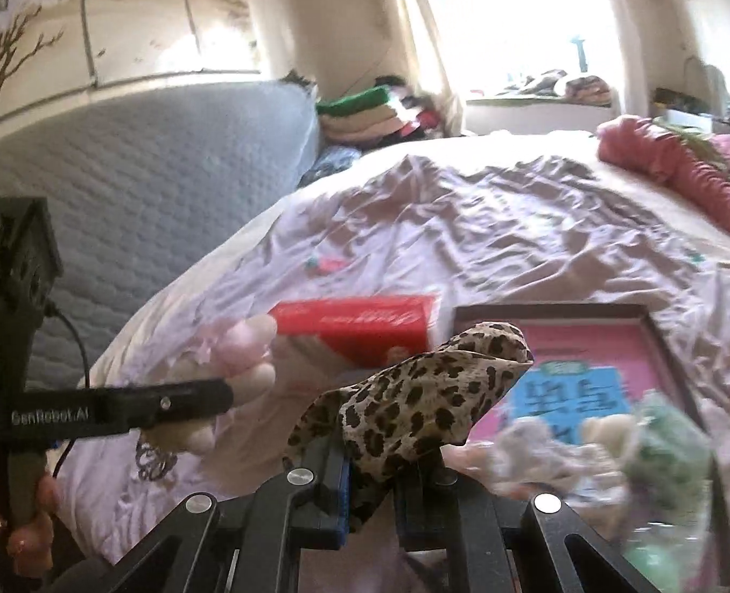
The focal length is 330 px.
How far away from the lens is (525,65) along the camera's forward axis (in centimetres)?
251.1

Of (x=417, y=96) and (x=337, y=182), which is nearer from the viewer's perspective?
(x=337, y=182)

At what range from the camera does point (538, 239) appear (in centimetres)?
49.3

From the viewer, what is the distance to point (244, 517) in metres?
0.061

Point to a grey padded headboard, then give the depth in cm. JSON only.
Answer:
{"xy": [140, 173], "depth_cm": 66.0}

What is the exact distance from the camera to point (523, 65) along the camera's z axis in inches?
99.00

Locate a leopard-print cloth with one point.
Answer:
(425, 388)

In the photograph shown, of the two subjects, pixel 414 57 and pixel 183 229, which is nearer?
pixel 183 229

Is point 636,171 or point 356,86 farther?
point 356,86

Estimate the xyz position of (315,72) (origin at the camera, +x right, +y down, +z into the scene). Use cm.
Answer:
(-41.9, -185.8, 227.2)

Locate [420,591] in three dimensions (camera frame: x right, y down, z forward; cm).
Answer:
(3.0, 16.3, 12.9)

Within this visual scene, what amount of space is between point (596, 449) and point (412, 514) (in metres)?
0.170

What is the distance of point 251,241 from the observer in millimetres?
792

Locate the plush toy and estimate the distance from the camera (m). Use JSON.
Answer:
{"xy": [245, 356], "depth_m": 0.163}

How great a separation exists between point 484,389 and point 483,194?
2.404 feet

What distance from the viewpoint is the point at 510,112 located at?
2338mm

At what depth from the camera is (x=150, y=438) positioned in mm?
130

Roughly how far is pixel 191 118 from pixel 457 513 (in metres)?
1.150

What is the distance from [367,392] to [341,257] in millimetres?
516

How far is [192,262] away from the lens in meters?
0.796
